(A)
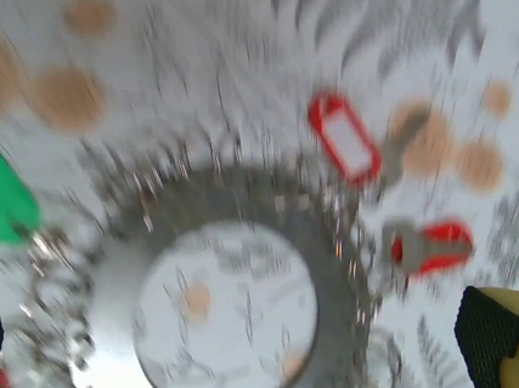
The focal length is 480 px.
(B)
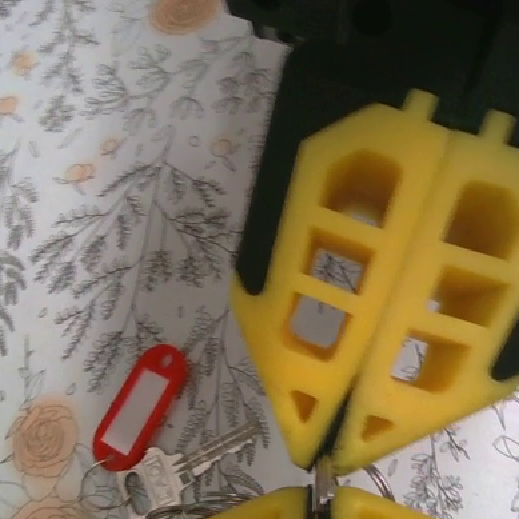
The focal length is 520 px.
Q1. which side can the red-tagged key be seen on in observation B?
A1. left

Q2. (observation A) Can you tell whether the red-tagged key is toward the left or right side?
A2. right

